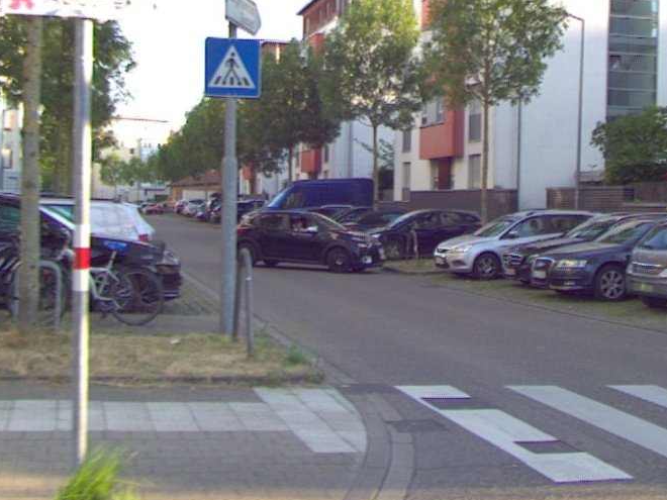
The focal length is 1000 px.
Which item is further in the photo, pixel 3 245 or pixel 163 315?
pixel 163 315

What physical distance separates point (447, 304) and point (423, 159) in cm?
3022

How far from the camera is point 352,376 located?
888 cm

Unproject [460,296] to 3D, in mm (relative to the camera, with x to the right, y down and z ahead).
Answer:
(2293, 805, 18032)

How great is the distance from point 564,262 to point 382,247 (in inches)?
321

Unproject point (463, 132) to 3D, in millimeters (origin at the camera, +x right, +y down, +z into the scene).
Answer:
(5340, -4639, 41098)

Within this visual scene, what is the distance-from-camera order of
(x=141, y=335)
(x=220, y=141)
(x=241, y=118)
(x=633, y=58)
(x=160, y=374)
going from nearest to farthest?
(x=160, y=374)
(x=141, y=335)
(x=633, y=58)
(x=241, y=118)
(x=220, y=141)

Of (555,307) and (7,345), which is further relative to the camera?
(555,307)

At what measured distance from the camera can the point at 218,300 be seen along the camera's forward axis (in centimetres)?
1509

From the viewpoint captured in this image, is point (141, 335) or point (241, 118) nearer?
point (141, 335)

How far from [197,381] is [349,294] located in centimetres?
961

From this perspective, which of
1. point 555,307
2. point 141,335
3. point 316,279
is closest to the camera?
point 141,335

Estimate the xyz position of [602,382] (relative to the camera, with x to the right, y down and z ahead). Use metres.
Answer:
(2.39, 1.13, 8.92)

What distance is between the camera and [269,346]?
380 inches

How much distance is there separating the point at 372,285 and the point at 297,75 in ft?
97.7

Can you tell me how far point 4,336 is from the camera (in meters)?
8.97

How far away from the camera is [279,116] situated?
48887 millimetres

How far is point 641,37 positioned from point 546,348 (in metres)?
31.6

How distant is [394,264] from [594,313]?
10.7m

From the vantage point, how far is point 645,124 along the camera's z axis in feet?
100

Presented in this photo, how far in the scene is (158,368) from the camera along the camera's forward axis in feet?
27.0

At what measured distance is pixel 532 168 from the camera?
38.6 meters

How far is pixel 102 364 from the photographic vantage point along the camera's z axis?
8171mm
